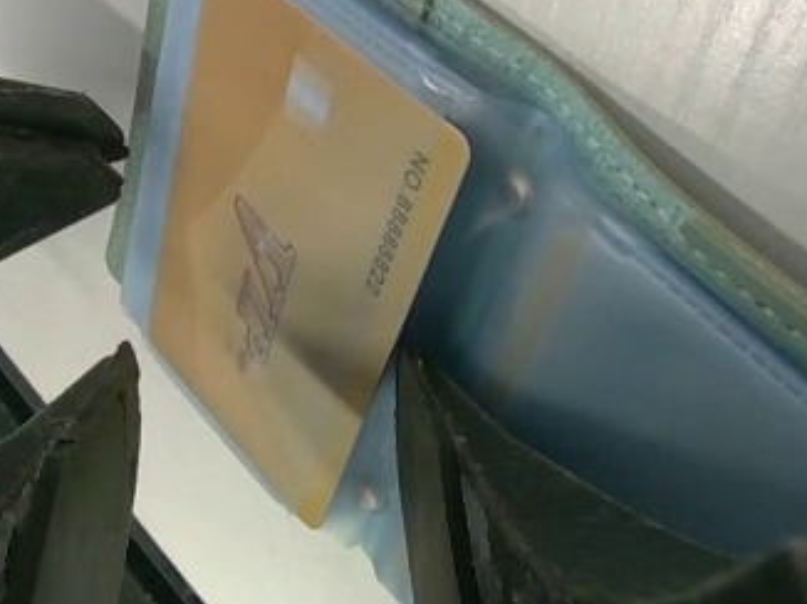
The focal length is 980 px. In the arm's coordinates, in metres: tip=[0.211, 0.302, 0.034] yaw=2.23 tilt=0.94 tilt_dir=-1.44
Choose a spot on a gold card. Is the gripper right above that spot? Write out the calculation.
Gold card: at (288, 246)
Spot straight below the gripper: (313, 357)
Gap right in the picture ~ -0.005 m
Gap up in the picture ~ 0.018 m
Picture right, in the arm's axes = (cos(yaw), sin(yaw)) = (cos(2.23), sin(2.23)) = (-0.612, 0.790)
Picture up, in the arm's axes = (-sin(yaw), cos(yaw)) = (-0.790, -0.612)
Move = gap right * picture right + gap up * picture up = -0.005 * (-0.612, 0.790) + 0.018 * (-0.790, -0.612) = (-0.011, -0.015) m
New position = tip + move = (0.211, 0.302) + (-0.011, -0.015) = (0.200, 0.287) m
Length of the move = sqrt((-0.011)**2 + (-0.015)**2) = 0.019 m
Lined up (within 0.02 m)? 0.019 < 0.02, so yes
